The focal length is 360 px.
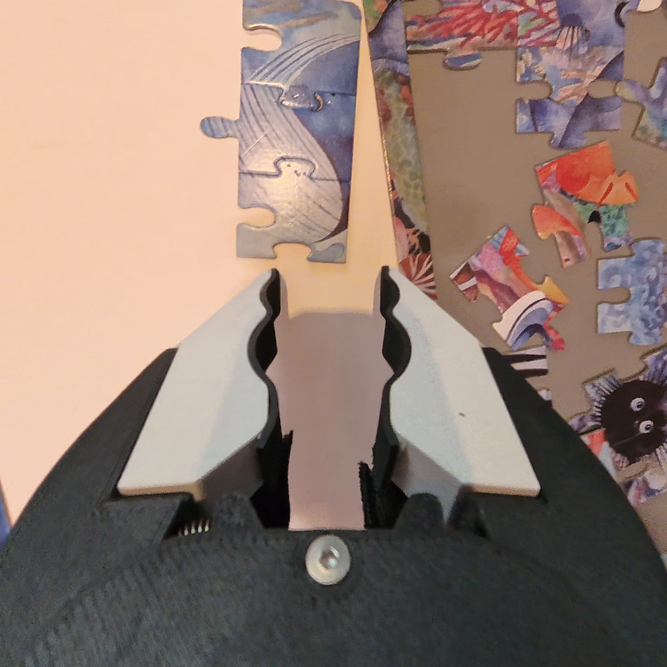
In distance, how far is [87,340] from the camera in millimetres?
154

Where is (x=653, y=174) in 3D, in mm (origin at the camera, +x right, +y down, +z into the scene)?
(143, -72, 158)

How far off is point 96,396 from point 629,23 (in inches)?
11.01

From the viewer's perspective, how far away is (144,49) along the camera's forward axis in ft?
0.44

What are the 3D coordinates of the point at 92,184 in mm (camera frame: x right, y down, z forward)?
(-99, -61, 143)

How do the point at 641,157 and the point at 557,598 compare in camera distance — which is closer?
the point at 557,598

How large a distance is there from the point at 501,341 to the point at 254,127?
0.468 ft

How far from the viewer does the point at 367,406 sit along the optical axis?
168 millimetres

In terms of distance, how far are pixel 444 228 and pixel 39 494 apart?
154 millimetres

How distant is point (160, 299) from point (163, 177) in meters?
0.05

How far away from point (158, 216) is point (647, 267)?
0.22 metres

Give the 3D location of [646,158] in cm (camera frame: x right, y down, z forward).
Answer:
(13.9, -7.8, 15.6)

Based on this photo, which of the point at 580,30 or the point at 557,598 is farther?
the point at 580,30

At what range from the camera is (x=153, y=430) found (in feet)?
0.24

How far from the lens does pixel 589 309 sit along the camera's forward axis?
0.17 metres

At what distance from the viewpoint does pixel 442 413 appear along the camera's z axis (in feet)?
0.25

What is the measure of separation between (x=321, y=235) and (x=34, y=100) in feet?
0.41

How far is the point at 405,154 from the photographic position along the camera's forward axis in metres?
0.15

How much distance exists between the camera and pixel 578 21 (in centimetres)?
14.3

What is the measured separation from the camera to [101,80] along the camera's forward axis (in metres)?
0.14

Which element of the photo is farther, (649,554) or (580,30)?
(580,30)
